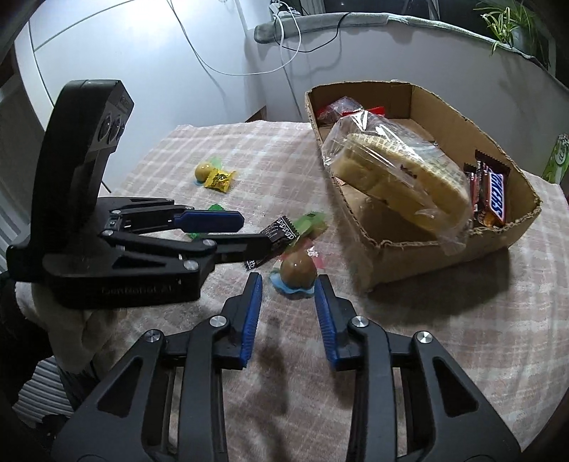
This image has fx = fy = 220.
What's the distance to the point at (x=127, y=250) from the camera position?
0.089 m
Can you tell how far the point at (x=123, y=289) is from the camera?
0.066 m
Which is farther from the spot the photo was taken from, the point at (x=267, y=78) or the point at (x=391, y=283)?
the point at (x=267, y=78)
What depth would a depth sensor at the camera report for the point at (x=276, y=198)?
0.215 m
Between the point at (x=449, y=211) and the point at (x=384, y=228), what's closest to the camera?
the point at (x=449, y=211)
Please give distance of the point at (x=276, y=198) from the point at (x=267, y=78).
0.639 m
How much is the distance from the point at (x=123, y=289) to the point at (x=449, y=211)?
0.143 m
